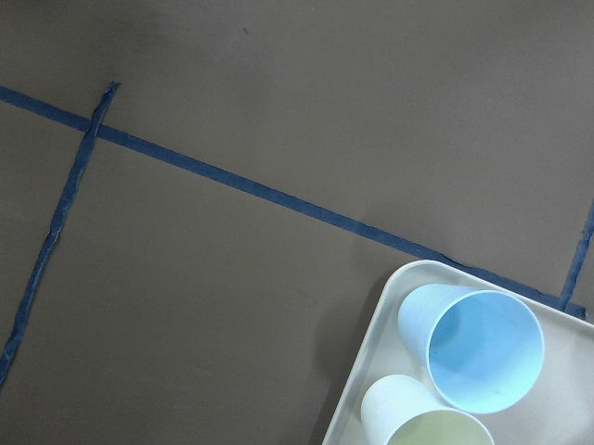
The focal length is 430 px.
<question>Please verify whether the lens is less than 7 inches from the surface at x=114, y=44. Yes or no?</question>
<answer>No.</answer>
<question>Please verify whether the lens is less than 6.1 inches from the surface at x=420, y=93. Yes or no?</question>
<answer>No.</answer>
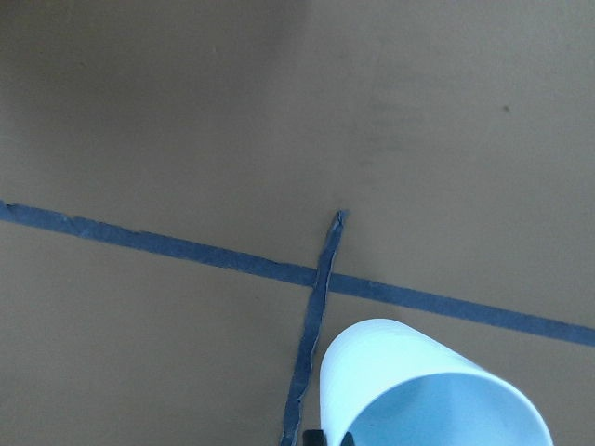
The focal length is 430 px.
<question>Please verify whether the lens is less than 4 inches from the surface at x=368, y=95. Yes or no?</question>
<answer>No.</answer>
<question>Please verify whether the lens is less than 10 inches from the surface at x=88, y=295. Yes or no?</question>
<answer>Yes.</answer>
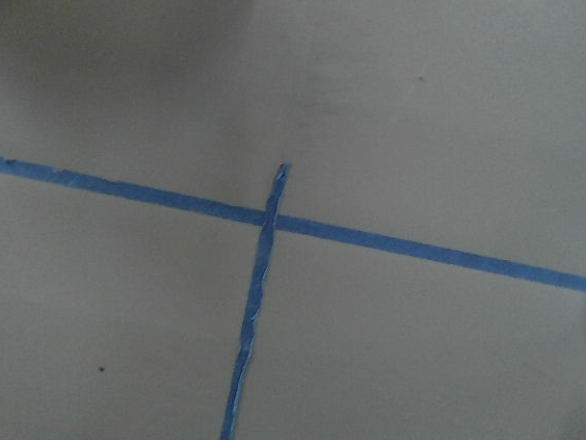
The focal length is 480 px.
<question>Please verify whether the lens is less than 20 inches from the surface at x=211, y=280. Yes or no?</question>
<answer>Yes.</answer>
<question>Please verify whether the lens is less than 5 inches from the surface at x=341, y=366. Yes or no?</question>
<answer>No.</answer>
